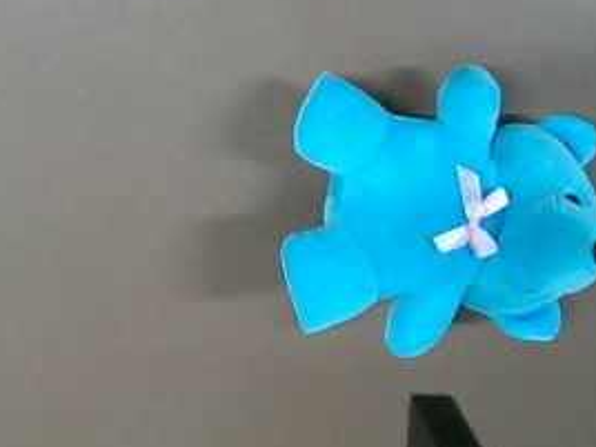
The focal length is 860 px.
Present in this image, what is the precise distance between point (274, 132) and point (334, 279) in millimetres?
114

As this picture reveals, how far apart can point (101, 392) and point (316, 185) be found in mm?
206

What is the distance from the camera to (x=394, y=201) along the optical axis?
1.667 ft

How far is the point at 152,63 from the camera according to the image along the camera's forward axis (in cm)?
53.9

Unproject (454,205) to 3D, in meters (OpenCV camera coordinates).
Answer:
(0.089, -0.012, 0.512)

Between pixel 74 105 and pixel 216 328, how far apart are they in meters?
0.18

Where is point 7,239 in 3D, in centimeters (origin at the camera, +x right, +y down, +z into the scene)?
(-19.4, 1.1, 56.5)

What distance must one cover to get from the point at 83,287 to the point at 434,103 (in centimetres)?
26.2

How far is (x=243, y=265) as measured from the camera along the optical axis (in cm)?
58.1

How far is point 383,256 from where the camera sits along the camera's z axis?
50.6 centimetres

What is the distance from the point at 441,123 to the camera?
522 mm

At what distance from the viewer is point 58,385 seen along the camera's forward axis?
0.60 m

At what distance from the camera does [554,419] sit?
0.62 m

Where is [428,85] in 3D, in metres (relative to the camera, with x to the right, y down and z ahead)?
(0.082, -0.088, 0.553)

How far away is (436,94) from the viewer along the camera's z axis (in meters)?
0.55

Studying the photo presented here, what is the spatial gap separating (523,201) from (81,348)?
11.97 inches

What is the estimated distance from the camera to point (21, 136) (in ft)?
1.79

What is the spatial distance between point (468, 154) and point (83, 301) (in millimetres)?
269
